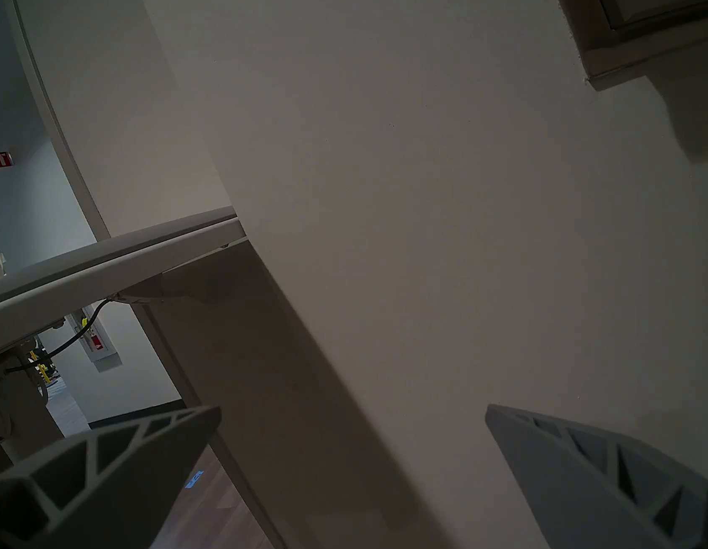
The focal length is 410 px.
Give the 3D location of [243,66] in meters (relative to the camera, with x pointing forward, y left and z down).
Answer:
(0.309, 0.084, -0.162)

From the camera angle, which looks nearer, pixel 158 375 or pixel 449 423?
pixel 449 423

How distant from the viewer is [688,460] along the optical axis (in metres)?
0.30

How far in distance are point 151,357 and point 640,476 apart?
11.219 ft

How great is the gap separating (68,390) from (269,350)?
3.97 m

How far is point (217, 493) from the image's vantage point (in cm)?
177.7

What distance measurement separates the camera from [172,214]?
683mm

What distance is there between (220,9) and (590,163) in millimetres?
295

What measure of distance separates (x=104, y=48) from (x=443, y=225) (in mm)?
674

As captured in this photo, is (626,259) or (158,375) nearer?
(626,259)

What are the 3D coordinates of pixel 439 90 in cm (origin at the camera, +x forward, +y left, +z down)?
(28.1, -6.0, -12.8)

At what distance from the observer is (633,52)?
23.8cm

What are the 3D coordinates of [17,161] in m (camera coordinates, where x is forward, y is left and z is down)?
(2.796, 2.584, -0.897)

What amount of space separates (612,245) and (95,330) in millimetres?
3618

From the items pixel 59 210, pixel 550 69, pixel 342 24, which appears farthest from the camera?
pixel 59 210

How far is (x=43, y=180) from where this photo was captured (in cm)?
278.4

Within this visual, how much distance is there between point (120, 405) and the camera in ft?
10.74

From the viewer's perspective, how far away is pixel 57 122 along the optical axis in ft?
2.26

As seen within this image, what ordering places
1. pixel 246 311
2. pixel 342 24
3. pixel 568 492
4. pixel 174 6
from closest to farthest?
1. pixel 568 492
2. pixel 342 24
3. pixel 174 6
4. pixel 246 311

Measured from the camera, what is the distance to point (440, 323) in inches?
12.94

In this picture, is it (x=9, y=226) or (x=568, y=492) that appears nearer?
(x=568, y=492)

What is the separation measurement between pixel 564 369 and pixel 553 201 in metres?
0.13

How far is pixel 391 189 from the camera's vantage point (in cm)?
30.9
